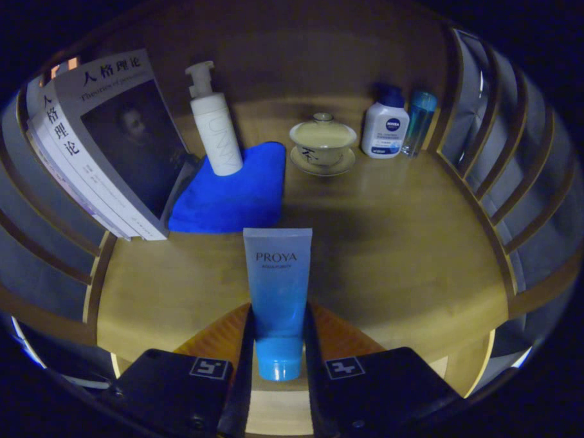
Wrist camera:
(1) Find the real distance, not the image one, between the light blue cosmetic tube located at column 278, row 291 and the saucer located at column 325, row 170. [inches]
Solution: Somewhere around 7.3 inches.
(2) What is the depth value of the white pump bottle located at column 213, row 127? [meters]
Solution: It's 0.207 meters away.
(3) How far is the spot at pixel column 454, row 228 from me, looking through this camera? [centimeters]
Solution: Approximately 19.2 centimeters.
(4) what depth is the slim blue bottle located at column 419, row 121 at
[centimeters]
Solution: Around 22.6 centimeters.
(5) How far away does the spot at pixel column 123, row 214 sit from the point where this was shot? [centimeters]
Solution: Somewhere near 17.5 centimeters.
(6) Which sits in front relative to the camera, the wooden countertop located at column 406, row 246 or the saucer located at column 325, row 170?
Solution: the wooden countertop
